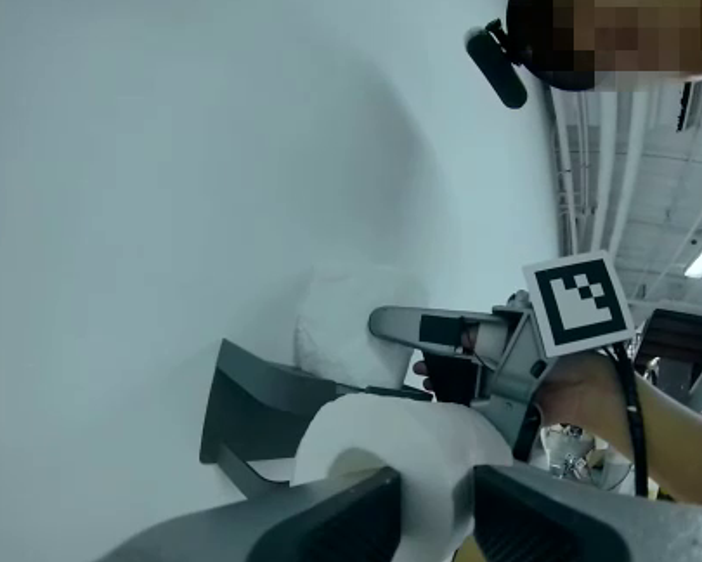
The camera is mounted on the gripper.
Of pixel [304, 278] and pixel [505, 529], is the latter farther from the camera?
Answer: no
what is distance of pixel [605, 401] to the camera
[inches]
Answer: 4.6
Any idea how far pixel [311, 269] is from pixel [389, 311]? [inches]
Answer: 3.2
